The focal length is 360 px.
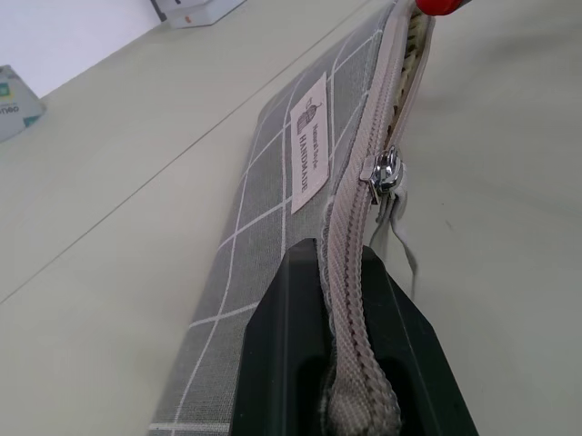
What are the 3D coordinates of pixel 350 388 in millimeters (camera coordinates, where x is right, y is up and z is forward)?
(10, -27, 57)

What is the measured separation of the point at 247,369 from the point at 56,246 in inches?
9.37

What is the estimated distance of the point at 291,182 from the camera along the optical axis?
13.8 cm

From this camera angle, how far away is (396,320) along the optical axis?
0.210 ft

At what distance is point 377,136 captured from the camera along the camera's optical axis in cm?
8.9

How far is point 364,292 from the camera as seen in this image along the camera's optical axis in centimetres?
6.7

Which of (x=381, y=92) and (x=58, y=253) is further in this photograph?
(x=58, y=253)

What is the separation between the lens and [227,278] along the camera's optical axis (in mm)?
150

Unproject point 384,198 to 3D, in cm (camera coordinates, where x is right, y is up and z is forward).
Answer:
(2.1, 0.5, 8.2)

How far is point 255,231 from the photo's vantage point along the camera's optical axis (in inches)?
5.85

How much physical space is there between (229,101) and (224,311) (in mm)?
225

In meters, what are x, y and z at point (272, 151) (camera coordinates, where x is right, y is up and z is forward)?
(-0.009, 0.034, 0.176)

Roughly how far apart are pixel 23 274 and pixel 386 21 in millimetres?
258

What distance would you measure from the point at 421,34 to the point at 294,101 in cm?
7.6

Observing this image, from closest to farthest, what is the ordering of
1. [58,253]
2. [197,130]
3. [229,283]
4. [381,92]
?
1. [381,92]
2. [229,283]
3. [58,253]
4. [197,130]

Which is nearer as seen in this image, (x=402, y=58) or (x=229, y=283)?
(x=402, y=58)

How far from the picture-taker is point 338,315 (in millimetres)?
63

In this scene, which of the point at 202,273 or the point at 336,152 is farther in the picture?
the point at 202,273

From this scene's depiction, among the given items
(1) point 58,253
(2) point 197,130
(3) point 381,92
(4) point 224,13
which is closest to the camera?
(3) point 381,92

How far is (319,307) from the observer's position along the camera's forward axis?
6.5 centimetres

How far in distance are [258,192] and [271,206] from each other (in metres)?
0.024

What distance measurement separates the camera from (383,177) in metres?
0.078
